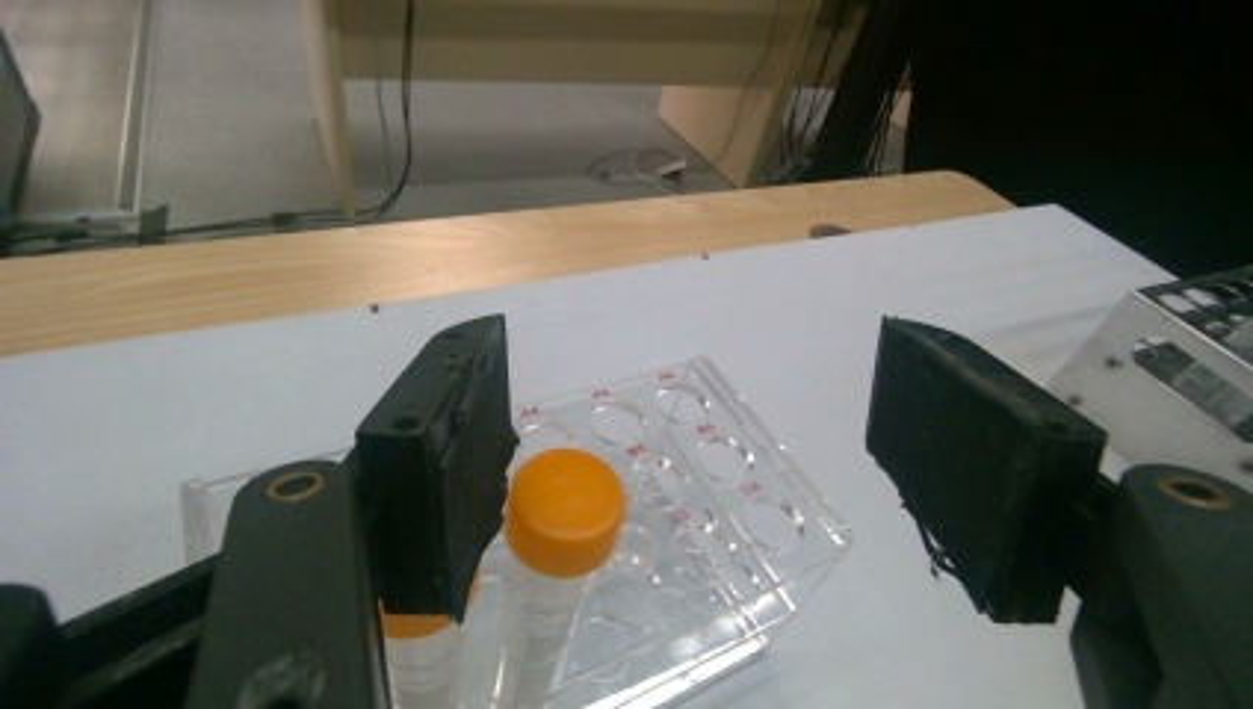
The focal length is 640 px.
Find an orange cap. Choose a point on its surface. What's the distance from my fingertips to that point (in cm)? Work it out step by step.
Where the fingertips would meet: pixel (682, 365), depth: about 11.2 cm
Orange cap: pixel (568, 497), depth: about 11.1 cm
Ahead = object depth - fingertip depth = 11.1 - 11.2 = -0.1 cm
Right of the fingertips: about -2.0 cm
Down from the fingertips: about 2.3 cm
Total distance = sqrt(ahead^2 + right^2 + down^2) = sqrt((-0.1)^2 + (-2.0)^2 + 2.3^2) = 3.0 cm
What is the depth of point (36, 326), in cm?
29.2
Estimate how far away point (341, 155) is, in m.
1.457
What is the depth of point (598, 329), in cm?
33.5
